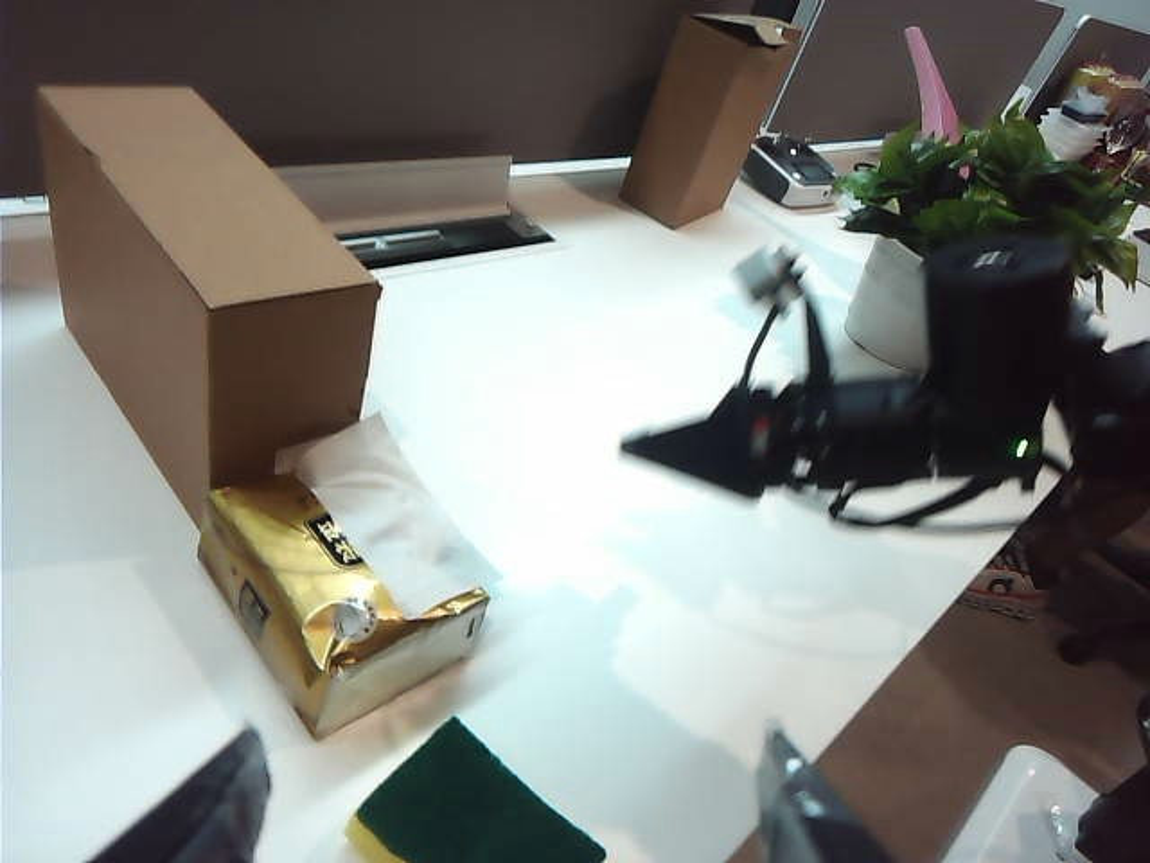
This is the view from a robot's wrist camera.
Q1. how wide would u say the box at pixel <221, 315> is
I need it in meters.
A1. It measures about 0.25 m.

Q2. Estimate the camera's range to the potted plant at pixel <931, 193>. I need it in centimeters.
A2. The camera is 87 cm from the potted plant at pixel <931, 193>.

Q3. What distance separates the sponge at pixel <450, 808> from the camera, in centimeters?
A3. 38 cm, roughly.

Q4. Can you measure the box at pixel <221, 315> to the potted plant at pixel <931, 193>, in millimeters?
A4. Best guess: 751 mm.

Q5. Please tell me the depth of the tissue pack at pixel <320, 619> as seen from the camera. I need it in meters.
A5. Looks like 0.41 m.

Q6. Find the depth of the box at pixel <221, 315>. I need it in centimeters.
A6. It's about 38 cm away.

